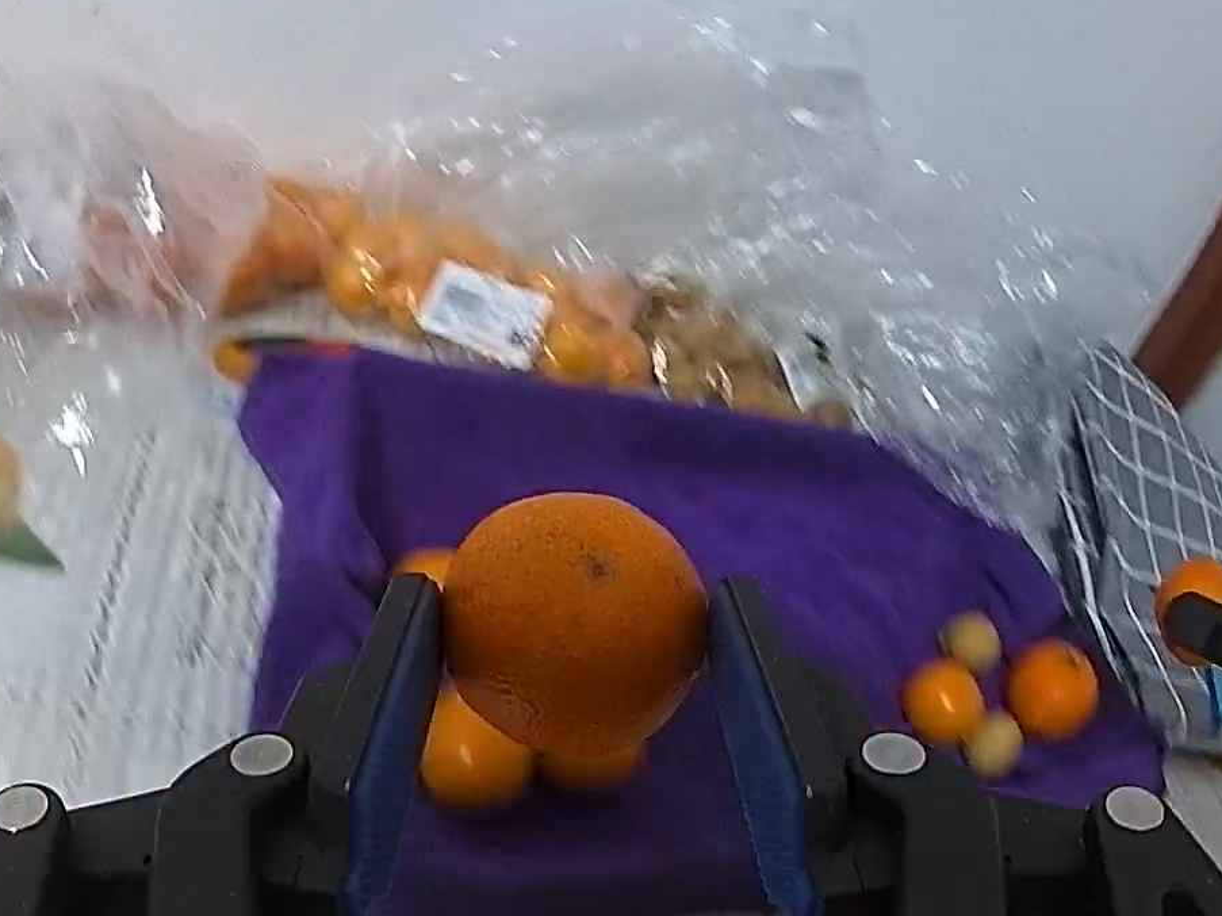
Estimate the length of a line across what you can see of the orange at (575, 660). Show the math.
True size ≈ 3.8 cm
Edges: (575, 493), (575, 754)
Size in pixels = 754 − 493 = 261 px
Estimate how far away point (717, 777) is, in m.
0.248
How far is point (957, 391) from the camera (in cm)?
42.7
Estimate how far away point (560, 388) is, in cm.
34.6
